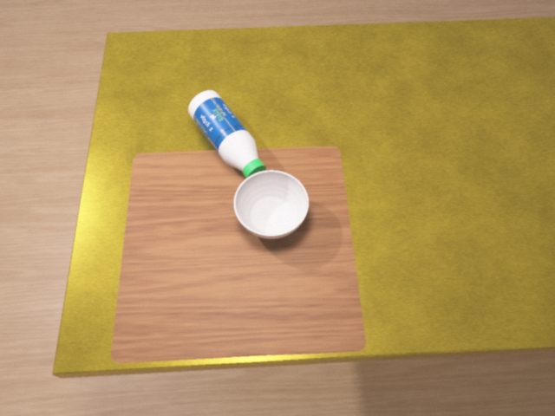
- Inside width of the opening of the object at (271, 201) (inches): 3.6 in
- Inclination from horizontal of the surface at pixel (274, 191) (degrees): 48 deg
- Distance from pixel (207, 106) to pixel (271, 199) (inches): 6.3 in
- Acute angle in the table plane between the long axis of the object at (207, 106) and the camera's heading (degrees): 34 deg
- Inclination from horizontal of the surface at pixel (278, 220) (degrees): 0 deg
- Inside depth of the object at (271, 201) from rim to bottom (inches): 1.4 in
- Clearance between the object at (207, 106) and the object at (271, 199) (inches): 0.3 in
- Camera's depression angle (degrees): 62 deg
